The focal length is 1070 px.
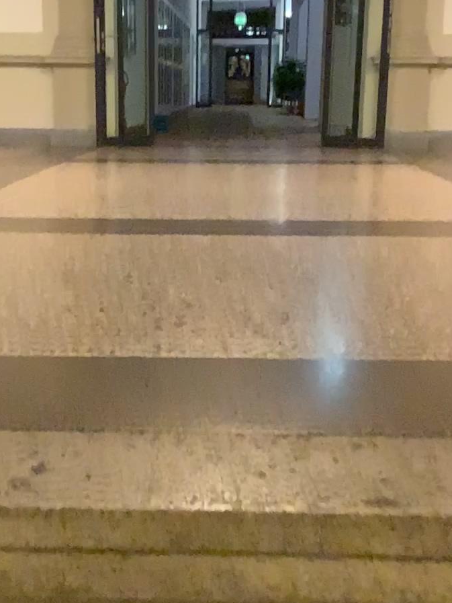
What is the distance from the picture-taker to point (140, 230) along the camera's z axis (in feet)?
13.4

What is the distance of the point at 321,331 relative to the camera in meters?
2.61

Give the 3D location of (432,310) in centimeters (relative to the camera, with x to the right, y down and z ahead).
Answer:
(55, 3, 287)

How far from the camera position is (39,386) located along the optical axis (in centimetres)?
214

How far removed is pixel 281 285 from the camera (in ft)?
10.3

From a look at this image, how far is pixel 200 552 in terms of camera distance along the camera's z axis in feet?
5.09

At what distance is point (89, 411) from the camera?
2.00 metres

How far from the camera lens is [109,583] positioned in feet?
5.15

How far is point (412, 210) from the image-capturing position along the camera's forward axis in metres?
4.64

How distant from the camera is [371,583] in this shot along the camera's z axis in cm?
156

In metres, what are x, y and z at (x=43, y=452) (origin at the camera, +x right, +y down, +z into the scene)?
(-0.31, 0.25, 1.79)
